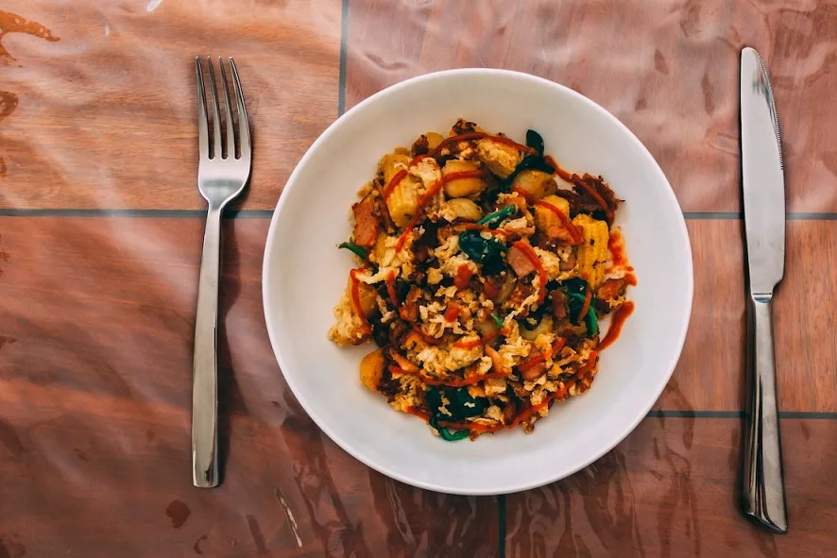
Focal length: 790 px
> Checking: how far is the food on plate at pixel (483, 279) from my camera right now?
0.355 meters
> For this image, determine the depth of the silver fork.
0.391 meters
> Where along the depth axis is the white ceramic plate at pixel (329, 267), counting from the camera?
0.370 meters
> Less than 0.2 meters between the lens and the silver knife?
no
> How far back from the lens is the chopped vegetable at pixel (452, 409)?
0.357 meters
